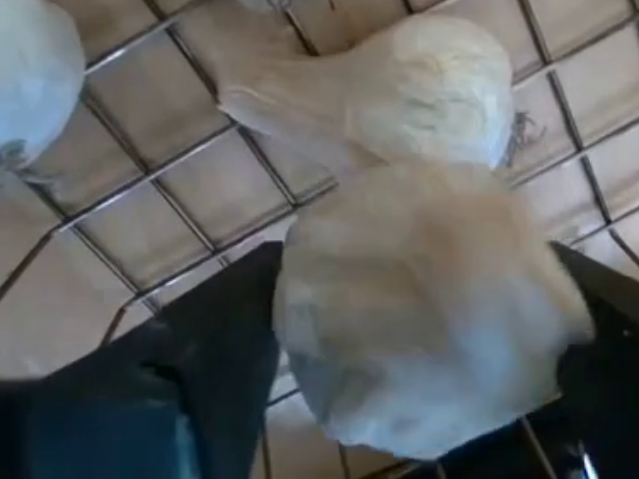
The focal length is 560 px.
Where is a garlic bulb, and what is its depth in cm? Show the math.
Position in the image: (431, 316)
Opposite edges: (292, 370), (545, 243)
Size in the image = sqrt((545 - 292)^2 + (370 - 243)^2) = 283 px
True size: about 4.5 cm
Depth = focal length * true size / size in the image = 560 * 4.5 / 283 = 8.9 cm
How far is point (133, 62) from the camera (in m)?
0.135
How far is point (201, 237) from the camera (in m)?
0.159
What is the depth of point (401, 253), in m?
0.086
